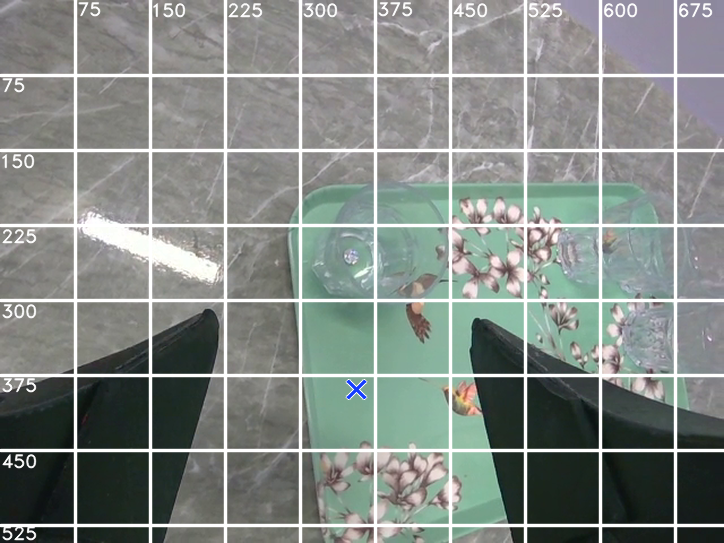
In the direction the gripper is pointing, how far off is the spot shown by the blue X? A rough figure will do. Approx. 79 millimetres
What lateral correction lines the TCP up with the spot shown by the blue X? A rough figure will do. Right 2 millimetres
